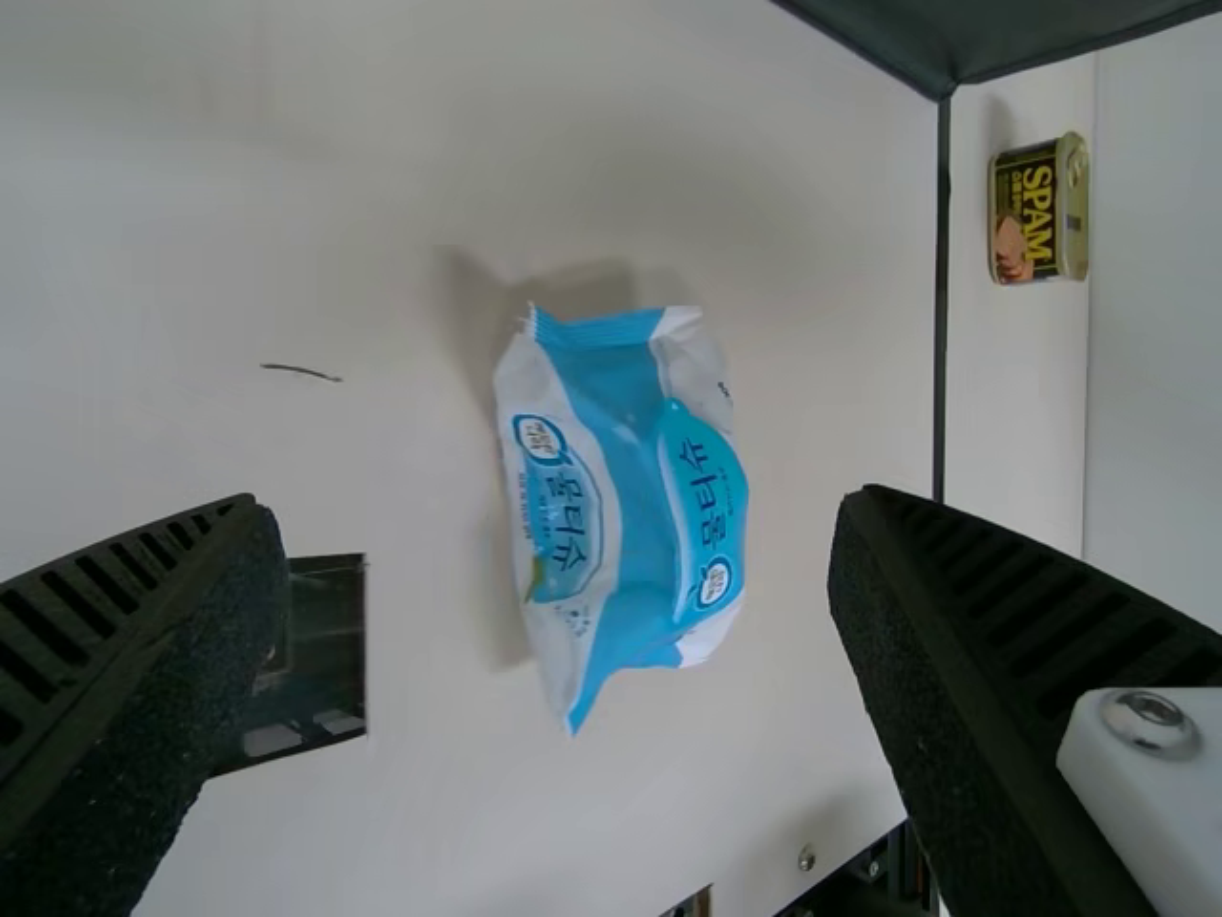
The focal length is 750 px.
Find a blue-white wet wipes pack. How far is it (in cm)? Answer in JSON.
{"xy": [625, 478], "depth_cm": 22.9}
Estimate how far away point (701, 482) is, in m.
0.230
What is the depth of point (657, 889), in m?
0.325
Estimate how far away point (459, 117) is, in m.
0.247
